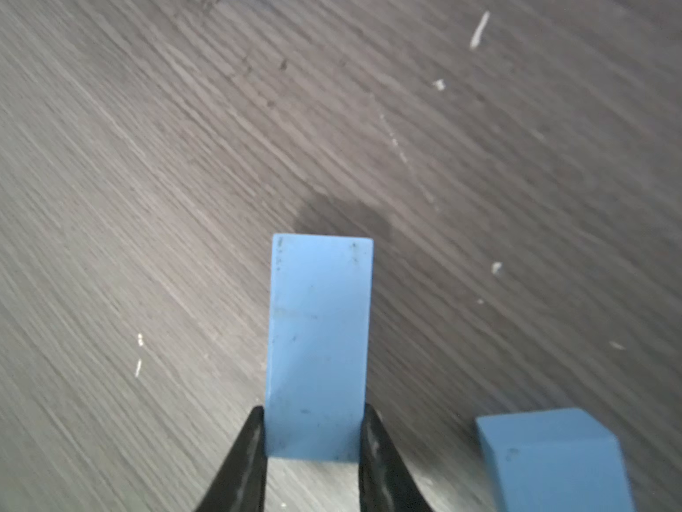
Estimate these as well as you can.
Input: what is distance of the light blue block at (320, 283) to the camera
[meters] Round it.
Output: 0.08 m
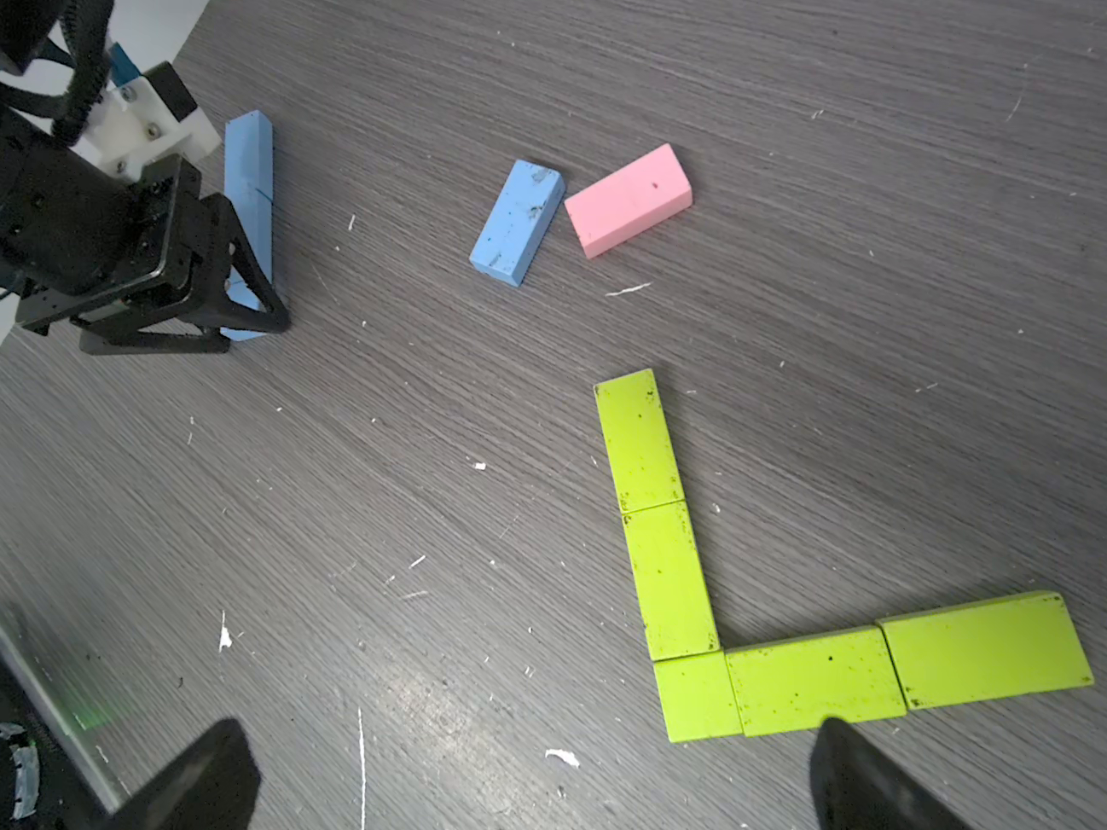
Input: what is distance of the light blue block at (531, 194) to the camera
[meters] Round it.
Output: 0.32 m
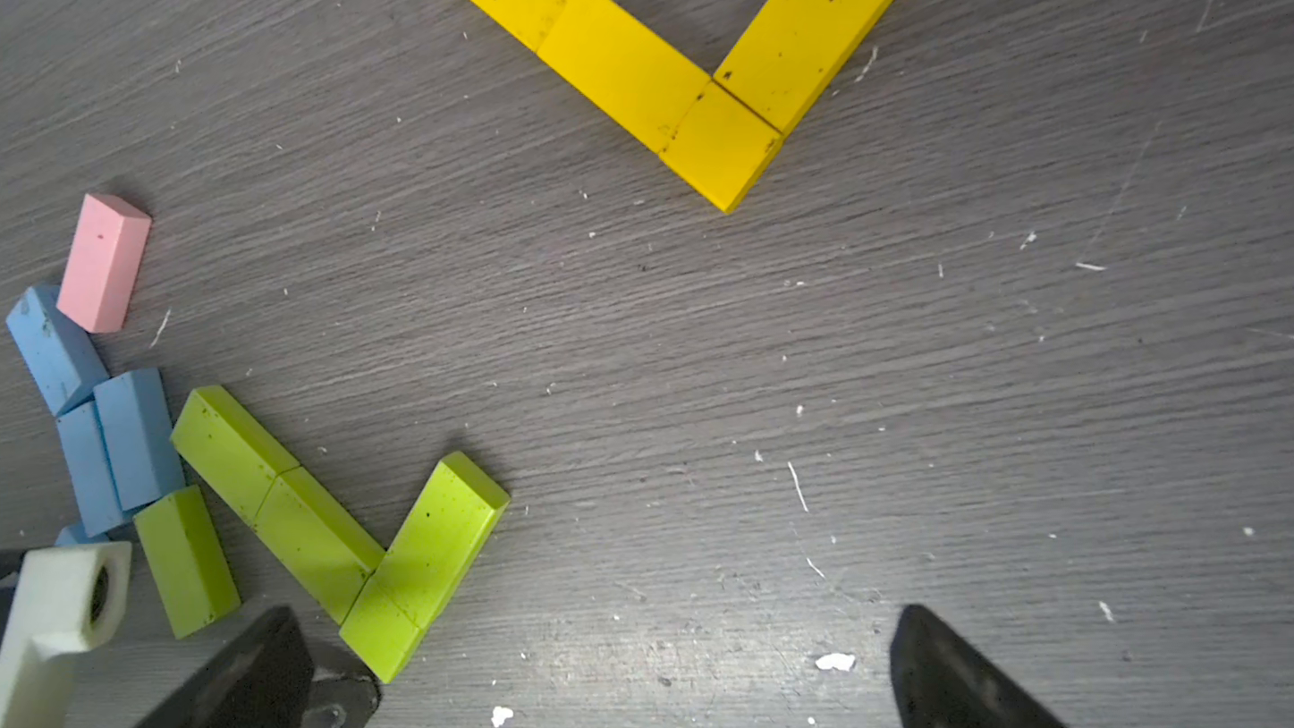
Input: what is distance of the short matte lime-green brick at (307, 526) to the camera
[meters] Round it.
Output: 0.26 m
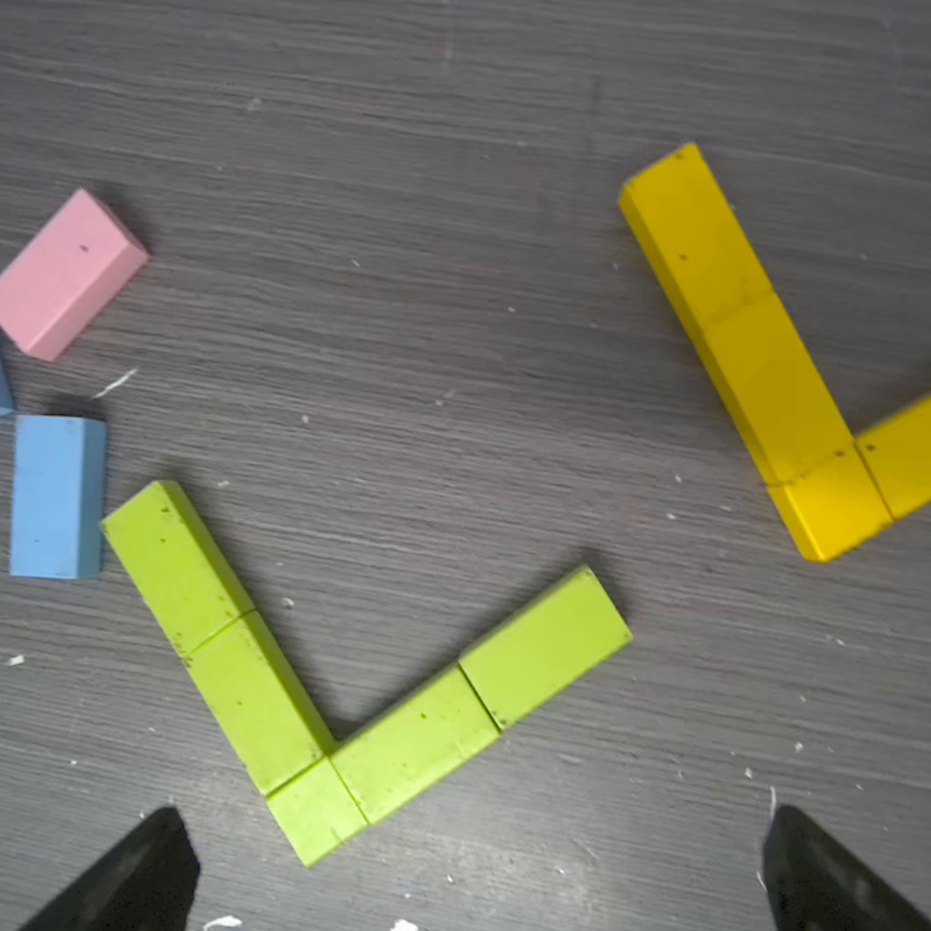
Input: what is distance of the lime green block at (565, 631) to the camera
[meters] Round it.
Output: 0.22 m
